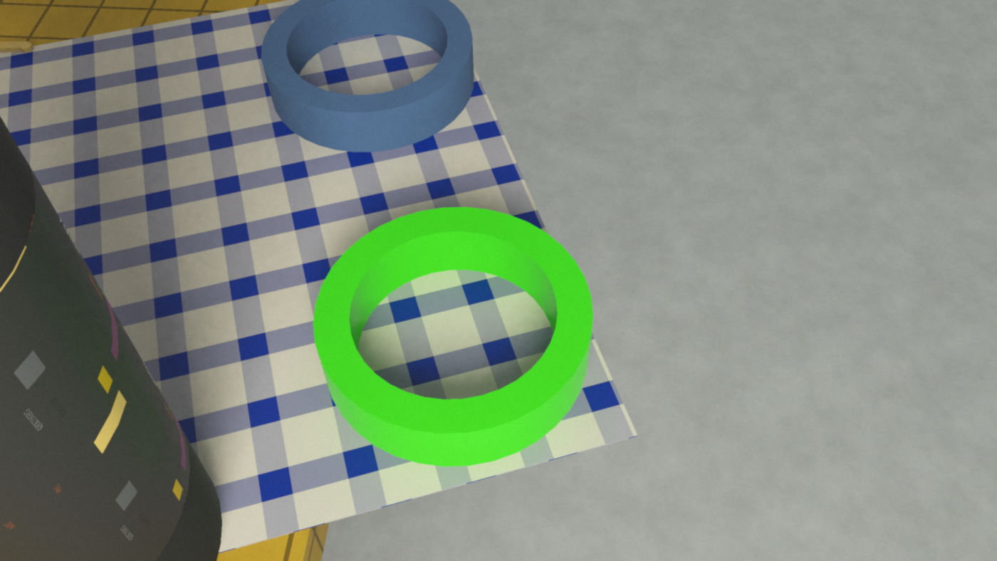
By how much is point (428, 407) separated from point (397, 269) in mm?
74

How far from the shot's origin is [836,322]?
4.845ft

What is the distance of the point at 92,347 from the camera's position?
0.693ft

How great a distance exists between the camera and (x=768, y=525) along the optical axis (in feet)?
4.151

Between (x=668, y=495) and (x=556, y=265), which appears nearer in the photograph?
(x=556, y=265)

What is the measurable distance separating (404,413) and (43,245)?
143 mm

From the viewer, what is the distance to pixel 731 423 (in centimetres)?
136.4

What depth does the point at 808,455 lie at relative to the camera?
1.330 m

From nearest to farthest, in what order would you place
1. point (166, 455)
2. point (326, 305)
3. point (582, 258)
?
point (166, 455) → point (326, 305) → point (582, 258)

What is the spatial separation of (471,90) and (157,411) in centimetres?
24.4

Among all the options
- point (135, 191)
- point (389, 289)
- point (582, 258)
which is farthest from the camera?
point (582, 258)

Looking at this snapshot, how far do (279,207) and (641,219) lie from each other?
127.2cm

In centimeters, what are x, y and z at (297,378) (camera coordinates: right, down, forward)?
(-7.6, 3.7, 34.4)

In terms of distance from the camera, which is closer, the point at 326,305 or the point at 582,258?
the point at 326,305

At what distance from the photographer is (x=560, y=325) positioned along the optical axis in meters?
0.329

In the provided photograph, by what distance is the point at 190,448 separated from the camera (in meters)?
0.289

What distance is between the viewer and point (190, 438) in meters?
0.329

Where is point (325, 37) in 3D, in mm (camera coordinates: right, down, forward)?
(-88, -123, 463)

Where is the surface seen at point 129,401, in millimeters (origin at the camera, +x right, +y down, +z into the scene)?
(-94, 31, 232)

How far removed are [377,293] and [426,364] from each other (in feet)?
0.120

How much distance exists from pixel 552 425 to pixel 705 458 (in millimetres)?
1061

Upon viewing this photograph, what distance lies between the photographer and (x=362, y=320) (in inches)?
14.01
